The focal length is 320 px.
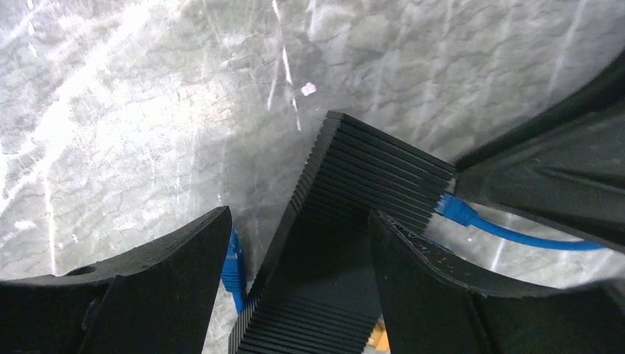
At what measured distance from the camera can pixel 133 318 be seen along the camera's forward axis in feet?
0.227

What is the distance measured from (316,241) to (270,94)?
0.076 m

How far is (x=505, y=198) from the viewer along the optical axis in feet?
0.485

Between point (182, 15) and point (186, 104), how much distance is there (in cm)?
4.0

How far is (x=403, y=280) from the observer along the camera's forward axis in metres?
0.095

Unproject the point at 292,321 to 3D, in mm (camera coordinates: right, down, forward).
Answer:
(-9, 71, 157)

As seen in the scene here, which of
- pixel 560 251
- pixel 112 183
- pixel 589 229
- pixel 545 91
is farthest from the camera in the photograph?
pixel 560 251

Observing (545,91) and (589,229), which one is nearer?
(589,229)

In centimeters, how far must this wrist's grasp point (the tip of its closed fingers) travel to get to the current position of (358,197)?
2.9

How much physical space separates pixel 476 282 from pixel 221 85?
136 mm

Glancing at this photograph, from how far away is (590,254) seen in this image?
216 millimetres

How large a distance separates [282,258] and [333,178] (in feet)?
0.145

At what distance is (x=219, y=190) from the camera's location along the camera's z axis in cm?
16.8

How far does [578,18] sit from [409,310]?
19.5 cm

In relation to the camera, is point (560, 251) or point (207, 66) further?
point (560, 251)

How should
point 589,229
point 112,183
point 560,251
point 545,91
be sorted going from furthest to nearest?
point 560,251, point 545,91, point 112,183, point 589,229

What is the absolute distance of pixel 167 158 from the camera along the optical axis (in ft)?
0.525

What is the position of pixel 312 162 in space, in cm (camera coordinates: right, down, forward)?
(0.1, -0.8, 15.3)

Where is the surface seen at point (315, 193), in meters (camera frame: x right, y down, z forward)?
(0.002, 0.007, 0.145)

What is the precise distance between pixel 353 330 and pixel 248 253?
0.069m

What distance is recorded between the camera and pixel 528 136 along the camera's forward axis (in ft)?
0.517

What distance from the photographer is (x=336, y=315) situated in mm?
161

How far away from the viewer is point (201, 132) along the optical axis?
0.159 metres

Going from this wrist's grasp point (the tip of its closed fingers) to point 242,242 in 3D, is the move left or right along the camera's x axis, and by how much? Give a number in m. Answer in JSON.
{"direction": "left", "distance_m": 0.032}

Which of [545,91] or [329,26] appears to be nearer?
[329,26]

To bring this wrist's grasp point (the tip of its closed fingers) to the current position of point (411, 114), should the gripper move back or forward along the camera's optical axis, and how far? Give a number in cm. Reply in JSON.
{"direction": "forward", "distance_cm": 2.4}

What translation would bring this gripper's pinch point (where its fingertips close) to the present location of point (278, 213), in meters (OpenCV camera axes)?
(-0.012, 0.002, 0.026)
